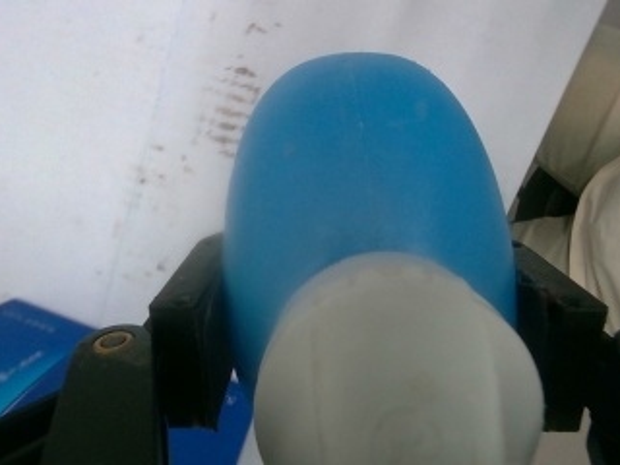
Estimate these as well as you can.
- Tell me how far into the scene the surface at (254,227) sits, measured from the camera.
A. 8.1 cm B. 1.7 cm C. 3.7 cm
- A
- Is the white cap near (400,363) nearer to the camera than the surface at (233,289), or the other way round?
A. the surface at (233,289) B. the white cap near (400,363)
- B
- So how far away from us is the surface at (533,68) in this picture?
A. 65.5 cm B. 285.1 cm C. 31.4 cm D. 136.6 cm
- C
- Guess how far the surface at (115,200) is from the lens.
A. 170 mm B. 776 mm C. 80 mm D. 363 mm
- D
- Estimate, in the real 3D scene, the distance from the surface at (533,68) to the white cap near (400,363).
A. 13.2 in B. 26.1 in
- A
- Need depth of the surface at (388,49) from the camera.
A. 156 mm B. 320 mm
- B
